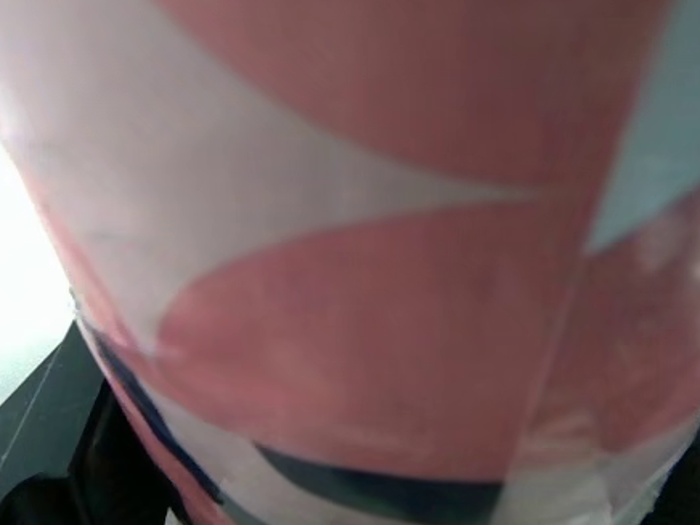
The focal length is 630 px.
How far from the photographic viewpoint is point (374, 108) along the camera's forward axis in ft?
0.144

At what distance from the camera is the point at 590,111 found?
44mm

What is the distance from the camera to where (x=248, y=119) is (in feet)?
0.150

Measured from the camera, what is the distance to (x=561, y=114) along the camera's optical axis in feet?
0.145

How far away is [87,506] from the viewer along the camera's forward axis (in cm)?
6.3

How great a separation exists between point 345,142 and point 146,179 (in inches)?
0.68

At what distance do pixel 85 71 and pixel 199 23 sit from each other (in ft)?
0.037

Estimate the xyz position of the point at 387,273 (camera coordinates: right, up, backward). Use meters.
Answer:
(0.003, -0.001, -0.050)

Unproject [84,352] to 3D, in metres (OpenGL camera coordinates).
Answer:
(-0.030, -0.010, -0.070)

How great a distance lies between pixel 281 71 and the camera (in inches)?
1.71

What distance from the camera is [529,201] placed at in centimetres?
4.7

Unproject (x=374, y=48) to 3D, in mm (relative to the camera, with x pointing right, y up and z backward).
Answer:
(2, 14, -42)

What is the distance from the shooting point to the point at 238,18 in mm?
42

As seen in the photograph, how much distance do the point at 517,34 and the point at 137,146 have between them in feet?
0.099

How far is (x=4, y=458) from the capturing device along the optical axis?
0.062 metres

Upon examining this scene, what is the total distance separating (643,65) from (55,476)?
61 mm
